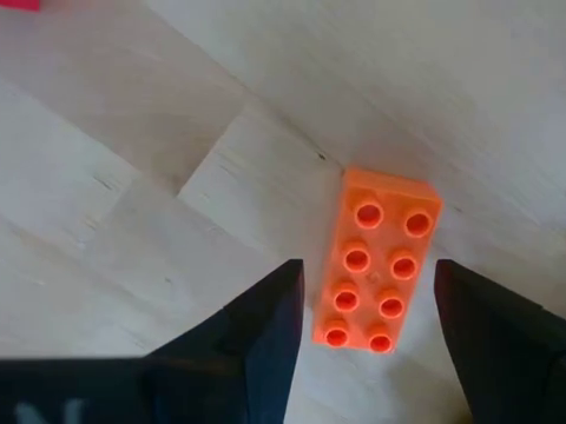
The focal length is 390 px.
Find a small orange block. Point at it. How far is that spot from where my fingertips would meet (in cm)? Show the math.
Where the fingertips would meet: at (377, 275), depth ≈ 10.9 cm
Small orange block: at (392, 205), depth ≈ 12.7 cm
Forward = object depth - fingertip depth = 12.7 - 10.9 = 1.8 cm
Right of the fingertips ≈ 0.7 cm
Down from the fingertips ≈ -2.0 cm
Straight-line distance = sqrt(forward^2 + right^2 + down^2) = sqrt(1.8^2 + 0.7^2 + (-2.0)^2) = 2.8 cm
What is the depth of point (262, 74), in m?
0.133
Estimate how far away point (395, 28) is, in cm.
12.8
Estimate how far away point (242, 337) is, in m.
0.063
